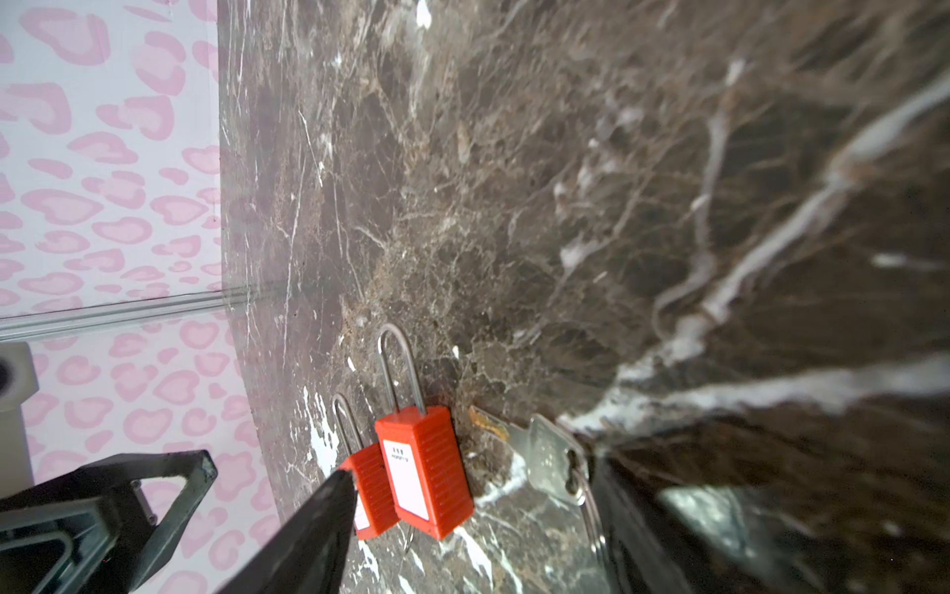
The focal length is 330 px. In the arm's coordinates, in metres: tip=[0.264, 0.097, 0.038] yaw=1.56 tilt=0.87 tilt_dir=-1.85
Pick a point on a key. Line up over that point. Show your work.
Key: at (549, 448)
Spot straight below the gripper: (535, 440)
Error right in the image ≈ 0.006 m
Error up in the image ≈ 0.000 m
Image right, in the arm's axes = (cos(yaw), sin(yaw)) = (cos(1.56), sin(1.56)) = (0.011, 1.000)
Image up, in the arm's axes = (-sin(yaw), cos(yaw)) = (-1.000, 0.011)
Move = error right × image right + error up × image up = 0.006 × (0.011, 1.000) + 0.000 × (-1.000, 0.011) = (0.000, 0.006) m
Target = tip + move = (0.264, 0.097) + (0.000, 0.006) = (0.264, 0.103) m
Distance to move = √(0.000² + 0.006²) = 0.006 m
Already lined up (within 0.02 m)? 0.006 < 0.02, so yes
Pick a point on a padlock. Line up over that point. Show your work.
Padlock: at (417, 434)
Spot straight below the gripper: (535, 440)
Error right in the image ≈ -0.046 m
Error up in the image ≈ -0.013 m
Image right, in the arm's axes = (cos(yaw), sin(yaw)) = (cos(1.56), sin(1.56)) = (0.011, 1.000)
Image up, in the arm's axes = (-sin(yaw), cos(yaw)) = (-1.000, 0.011)
Move = error right × image right + error up × image up = -0.046 × (0.011, 1.000) + (-0.013) × (-1.000, 0.011) = (0.012, -0.046) m
Target = tip + move = (0.264, 0.097) + (0.012, -0.046) = (0.276, 0.051) m
Distance to move = √(0.012² + (-0.046)²) = 0.048 m
Already lined up (within 0.02 m)? 0.048 ≥ 0.02, so no
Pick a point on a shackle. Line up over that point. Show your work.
Shackle: at (391, 328)
Spot straight below the gripper: (535, 440)
Error right in the image ≈ -0.074 m
Error up in the image ≈ 0.020 m
Image right, in the arm's axes = (cos(yaw), sin(yaw)) = (cos(1.56), sin(1.56)) = (0.011, 1.000)
Image up, in the arm's axes = (-sin(yaw), cos(yaw)) = (-1.000, 0.011)
Move = error right × image right + error up × image up = -0.074 × (0.011, 1.000) + 0.020 × (-1.000, 0.011) = (-0.021, -0.074) m
Target = tip + move = (0.264, 0.097) + (-0.021, -0.074) = (0.243, 0.023) m
Distance to move = √((-0.021)² + (-0.074)²) = 0.077 m
Already lined up (within 0.02 m)? 0.077 ≥ 0.02, so no
